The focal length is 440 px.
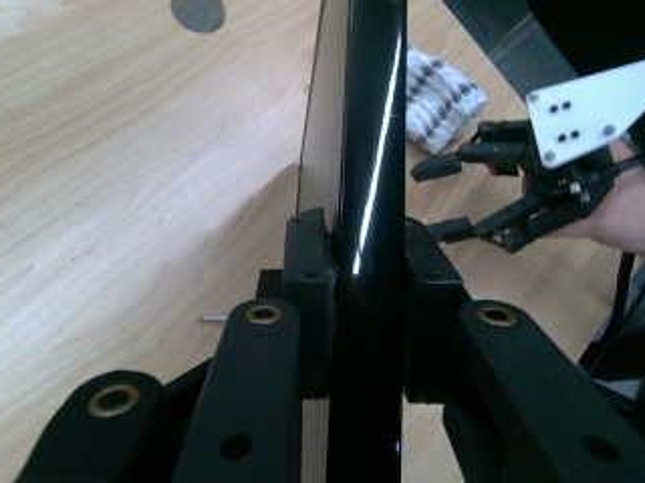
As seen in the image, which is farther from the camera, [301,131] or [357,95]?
[301,131]

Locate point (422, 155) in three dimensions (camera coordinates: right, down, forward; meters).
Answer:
(0.101, -0.087, 0.448)

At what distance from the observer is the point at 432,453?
15.40 inches

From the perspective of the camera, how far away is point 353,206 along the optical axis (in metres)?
0.088

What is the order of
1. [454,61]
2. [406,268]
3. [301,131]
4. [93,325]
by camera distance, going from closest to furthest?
[406,268], [93,325], [301,131], [454,61]

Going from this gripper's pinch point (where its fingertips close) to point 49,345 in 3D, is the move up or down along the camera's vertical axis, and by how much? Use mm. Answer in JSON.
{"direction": "down", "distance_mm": 67}

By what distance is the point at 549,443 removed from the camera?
0.162 ft

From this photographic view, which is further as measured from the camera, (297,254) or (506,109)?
(506,109)

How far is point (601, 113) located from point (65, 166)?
37.1 centimetres

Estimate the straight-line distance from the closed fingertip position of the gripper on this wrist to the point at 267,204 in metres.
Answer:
0.278

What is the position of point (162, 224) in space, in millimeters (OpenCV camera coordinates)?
(-130, -14, 349)

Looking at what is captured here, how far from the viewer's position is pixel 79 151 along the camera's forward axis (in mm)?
338

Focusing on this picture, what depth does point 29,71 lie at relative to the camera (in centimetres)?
33.6

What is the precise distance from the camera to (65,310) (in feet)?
1.028

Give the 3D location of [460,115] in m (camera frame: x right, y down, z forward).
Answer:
(0.127, -0.116, 0.407)

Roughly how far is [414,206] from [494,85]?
0.627ft

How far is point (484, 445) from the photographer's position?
6.7cm

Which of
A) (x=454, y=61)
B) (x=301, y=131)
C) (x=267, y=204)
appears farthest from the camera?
(x=454, y=61)

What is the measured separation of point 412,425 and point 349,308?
34.9 cm

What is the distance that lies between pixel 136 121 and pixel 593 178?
1.119 feet

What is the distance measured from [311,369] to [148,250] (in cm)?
29.4

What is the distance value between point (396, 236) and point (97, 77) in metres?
0.359

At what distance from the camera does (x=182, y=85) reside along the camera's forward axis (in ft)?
1.237

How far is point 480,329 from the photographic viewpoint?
0.071 meters

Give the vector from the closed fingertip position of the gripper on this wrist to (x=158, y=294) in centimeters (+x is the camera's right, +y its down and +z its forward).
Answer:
(-13.4, 3.4, 22.4)

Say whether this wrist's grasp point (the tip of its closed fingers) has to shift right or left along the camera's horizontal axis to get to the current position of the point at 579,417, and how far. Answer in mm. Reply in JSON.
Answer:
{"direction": "right", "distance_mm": 25}

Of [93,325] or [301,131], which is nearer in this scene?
[93,325]
